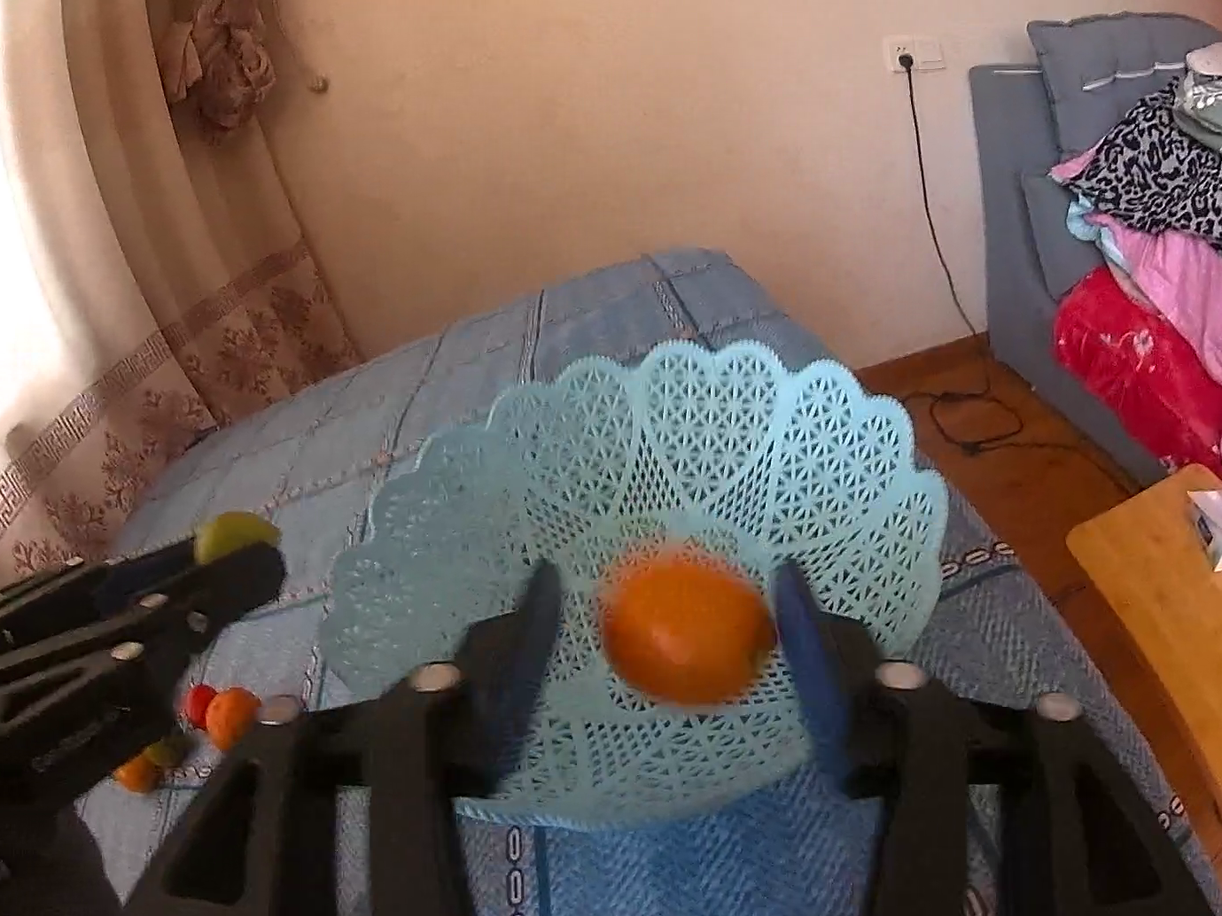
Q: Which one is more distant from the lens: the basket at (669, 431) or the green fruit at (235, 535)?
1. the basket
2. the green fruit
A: 1
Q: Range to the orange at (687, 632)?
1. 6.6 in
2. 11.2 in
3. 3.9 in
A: 3
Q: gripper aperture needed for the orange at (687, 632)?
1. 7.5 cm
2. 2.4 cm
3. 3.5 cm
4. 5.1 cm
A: 3
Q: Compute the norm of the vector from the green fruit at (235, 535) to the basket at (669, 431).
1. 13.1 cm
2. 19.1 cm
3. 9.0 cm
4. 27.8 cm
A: 2
